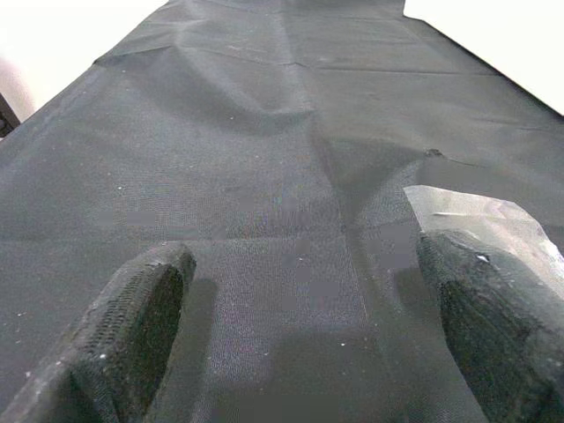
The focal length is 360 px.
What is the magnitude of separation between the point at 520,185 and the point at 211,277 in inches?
6.88

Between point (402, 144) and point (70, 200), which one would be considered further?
point (402, 144)

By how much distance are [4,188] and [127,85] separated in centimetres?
13.1

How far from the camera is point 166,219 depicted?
16.0cm

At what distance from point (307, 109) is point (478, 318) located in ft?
0.650

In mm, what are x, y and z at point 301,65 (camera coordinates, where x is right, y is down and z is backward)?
(15, -132, -324)

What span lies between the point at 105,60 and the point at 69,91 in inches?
2.58

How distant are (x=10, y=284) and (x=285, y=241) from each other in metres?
0.104

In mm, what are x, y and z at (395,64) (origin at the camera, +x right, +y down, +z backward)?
(107, -142, -346)

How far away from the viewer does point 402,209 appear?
174mm

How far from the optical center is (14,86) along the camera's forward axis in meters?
0.783

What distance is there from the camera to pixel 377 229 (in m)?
0.164

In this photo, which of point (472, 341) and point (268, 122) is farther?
point (268, 122)

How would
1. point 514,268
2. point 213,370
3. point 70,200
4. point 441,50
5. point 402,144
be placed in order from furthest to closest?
point 441,50, point 402,144, point 70,200, point 213,370, point 514,268

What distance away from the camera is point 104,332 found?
0.066 m

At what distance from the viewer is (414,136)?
0.234 metres

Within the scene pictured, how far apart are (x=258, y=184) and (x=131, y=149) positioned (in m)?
0.081

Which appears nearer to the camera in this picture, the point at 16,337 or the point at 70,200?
the point at 16,337

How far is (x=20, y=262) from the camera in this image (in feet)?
0.453

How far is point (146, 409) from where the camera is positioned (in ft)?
0.234

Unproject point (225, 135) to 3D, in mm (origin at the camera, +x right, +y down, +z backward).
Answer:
(-37, -48, -224)

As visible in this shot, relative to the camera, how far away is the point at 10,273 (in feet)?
0.438

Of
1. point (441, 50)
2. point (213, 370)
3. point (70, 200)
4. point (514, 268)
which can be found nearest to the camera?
point (514, 268)
